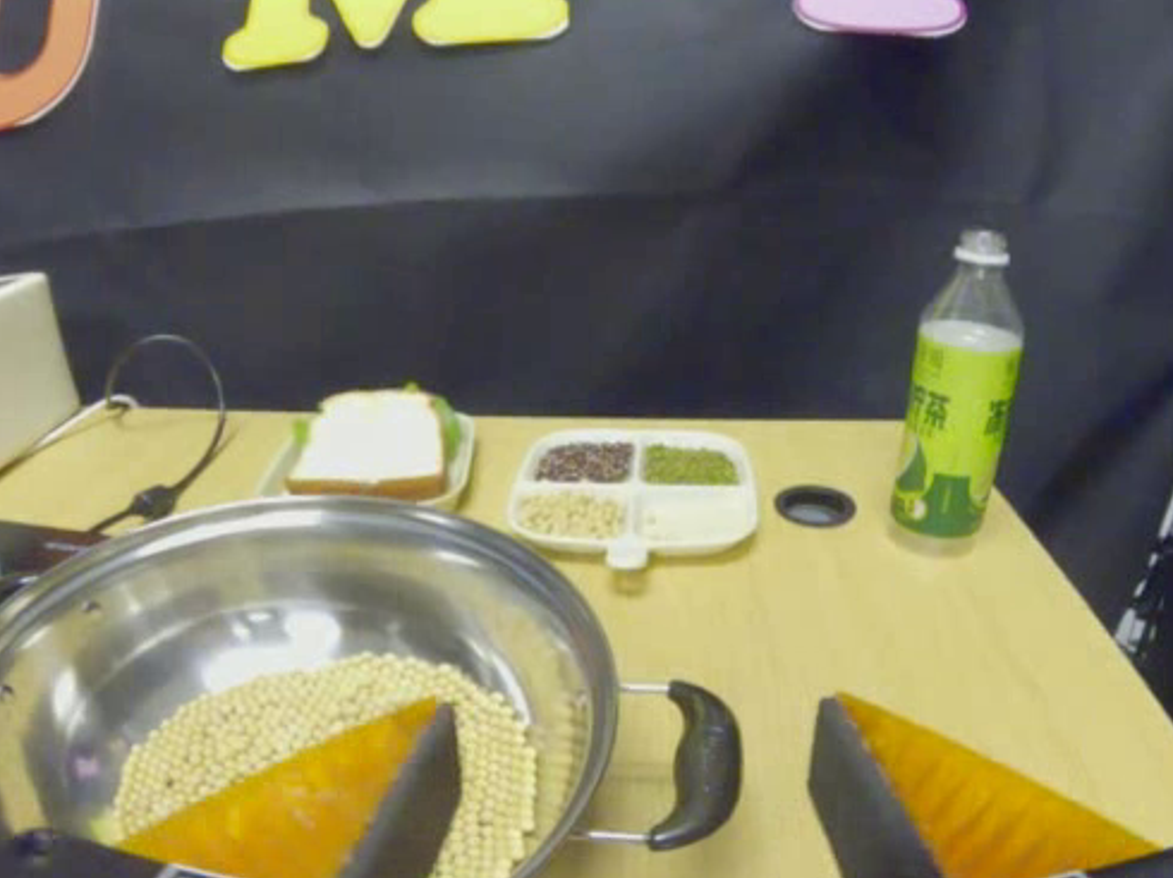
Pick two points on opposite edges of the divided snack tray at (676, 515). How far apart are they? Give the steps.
Actual size ≈ 15.9 cm
Edges: (508, 500), (757, 500)
Size in pixels = 757 − 508 = 249 px
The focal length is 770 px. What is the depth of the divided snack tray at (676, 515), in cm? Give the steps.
Distance = focal length × actual size / size in pixels = 770 × 15.9 / 249 = 49.2 cm
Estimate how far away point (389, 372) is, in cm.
75.1
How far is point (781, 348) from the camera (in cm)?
74.1
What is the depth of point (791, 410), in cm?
76.8
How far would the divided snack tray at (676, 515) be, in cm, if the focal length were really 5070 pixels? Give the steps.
Distance = focal length × actual size / size in pixels = 5070 × 15.9 / 249 = 323.7 cm
